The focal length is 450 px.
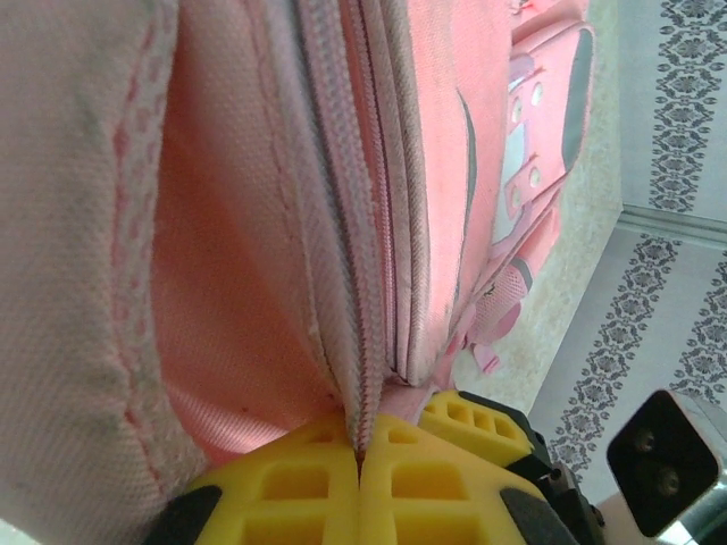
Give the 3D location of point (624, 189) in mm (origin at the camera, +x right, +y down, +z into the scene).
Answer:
(507, -165, 838)

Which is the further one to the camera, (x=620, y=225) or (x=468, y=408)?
(x=620, y=225)

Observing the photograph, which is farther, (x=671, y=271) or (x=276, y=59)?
(x=671, y=271)

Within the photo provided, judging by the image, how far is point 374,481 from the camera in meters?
0.066

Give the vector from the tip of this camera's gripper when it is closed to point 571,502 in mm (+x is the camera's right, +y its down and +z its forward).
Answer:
(89, 60, 90)

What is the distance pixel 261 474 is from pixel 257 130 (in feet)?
0.172

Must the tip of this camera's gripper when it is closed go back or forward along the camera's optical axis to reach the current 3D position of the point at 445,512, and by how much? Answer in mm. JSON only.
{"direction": "back", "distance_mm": 34}

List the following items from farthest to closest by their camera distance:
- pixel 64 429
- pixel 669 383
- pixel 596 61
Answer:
pixel 669 383
pixel 596 61
pixel 64 429

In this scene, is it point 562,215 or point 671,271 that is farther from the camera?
point 671,271

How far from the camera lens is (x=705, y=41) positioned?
52.4cm

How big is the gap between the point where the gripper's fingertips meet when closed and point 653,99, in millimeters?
738

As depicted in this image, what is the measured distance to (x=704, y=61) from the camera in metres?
0.547

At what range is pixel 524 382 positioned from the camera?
69.0 cm

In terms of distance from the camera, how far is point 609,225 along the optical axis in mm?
801

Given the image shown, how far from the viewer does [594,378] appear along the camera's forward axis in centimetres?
82.0

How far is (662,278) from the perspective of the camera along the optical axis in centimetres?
83.6

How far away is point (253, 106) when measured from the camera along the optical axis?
6.5 cm

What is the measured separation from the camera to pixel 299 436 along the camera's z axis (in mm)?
81

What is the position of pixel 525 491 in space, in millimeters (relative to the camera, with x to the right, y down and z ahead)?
(24, 31, 64)

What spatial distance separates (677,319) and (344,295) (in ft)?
3.064

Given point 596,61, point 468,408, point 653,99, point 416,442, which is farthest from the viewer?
point 653,99

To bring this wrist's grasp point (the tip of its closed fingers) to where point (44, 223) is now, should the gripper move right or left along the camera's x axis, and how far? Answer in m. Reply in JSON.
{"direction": "left", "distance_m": 0.038}

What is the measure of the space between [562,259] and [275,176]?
0.655 metres

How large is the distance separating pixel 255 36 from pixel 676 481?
0.190 meters

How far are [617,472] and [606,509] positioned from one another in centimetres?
2.4

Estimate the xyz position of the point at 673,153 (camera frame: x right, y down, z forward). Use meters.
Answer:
(0.505, -0.195, 0.704)

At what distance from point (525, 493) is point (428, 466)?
0.050 feet
